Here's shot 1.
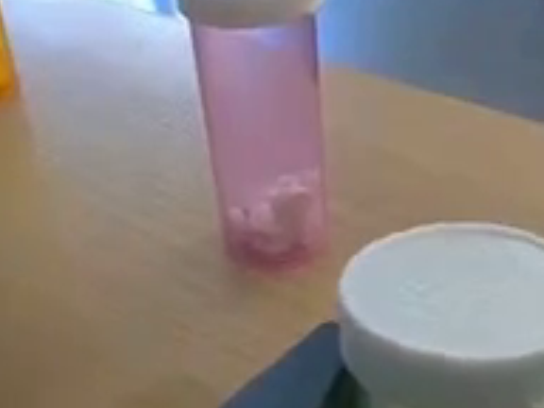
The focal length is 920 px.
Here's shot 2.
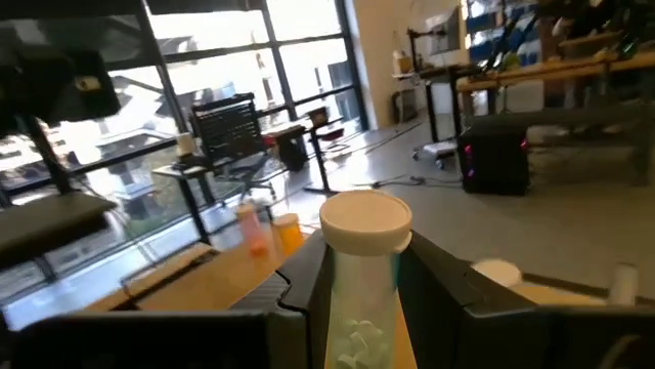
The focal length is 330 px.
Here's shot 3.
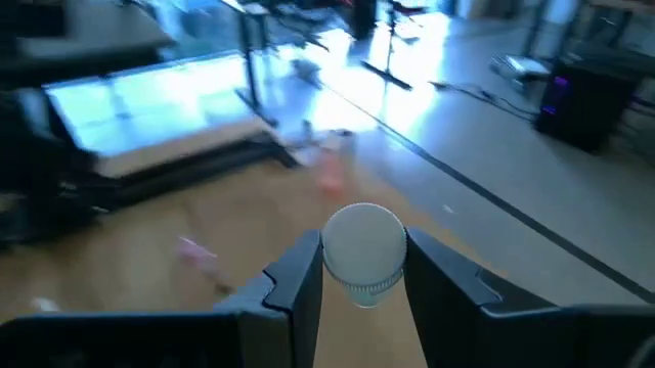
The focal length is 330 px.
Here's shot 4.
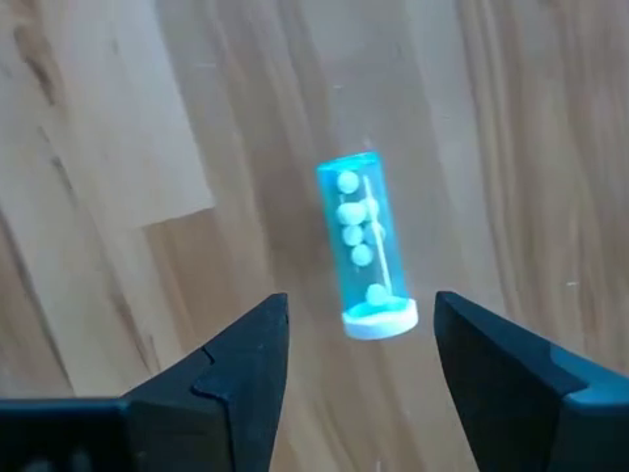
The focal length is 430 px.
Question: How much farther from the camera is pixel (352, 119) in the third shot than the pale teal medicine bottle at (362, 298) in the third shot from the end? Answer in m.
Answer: 2.421 m

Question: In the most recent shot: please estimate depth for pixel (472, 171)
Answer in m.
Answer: 0.160 m

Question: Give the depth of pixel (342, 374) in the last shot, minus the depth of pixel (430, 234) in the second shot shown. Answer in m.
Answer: -2.079 m

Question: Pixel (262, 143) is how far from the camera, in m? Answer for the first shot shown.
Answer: 0.182 m

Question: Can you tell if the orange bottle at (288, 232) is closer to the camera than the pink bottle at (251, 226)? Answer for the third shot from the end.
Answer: Yes

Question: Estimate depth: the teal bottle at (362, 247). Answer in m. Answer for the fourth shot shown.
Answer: 0.166 m

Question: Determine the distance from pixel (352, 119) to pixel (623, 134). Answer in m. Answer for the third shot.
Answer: 1.953 m

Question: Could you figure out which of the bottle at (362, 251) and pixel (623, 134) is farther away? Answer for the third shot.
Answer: Pixel (623, 134)

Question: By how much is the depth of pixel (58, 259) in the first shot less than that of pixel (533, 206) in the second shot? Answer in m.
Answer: 2.093 m

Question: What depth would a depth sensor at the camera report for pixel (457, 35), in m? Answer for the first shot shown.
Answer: 2.497 m

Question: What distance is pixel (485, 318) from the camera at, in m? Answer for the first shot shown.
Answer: 0.085 m

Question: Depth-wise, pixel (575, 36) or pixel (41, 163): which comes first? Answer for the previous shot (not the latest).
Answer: Pixel (41, 163)

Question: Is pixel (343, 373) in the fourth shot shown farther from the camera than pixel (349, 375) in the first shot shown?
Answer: Yes

